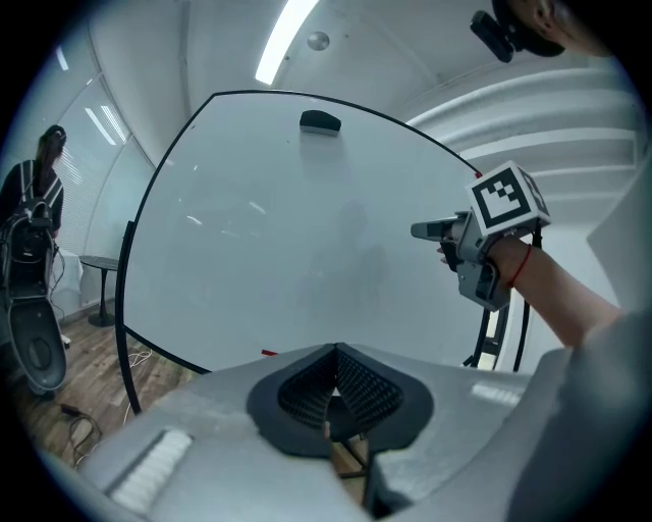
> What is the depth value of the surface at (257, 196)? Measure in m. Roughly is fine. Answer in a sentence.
The surface at (257, 196) is at a depth of 0.33 m.
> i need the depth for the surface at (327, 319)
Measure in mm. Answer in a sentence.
From where the picture was taken, the surface at (327, 319) is about 334 mm away.
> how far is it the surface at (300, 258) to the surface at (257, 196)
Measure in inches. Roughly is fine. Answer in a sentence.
The actual distance between the surface at (300, 258) and the surface at (257, 196) is close to 7 in.
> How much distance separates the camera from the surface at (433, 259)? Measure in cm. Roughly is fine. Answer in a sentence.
The range from the camera to the surface at (433, 259) is 39 cm.
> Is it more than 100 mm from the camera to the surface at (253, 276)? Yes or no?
Yes.
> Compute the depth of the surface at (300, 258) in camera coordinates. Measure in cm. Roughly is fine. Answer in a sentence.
The camera is separated from the surface at (300, 258) by 34 cm.
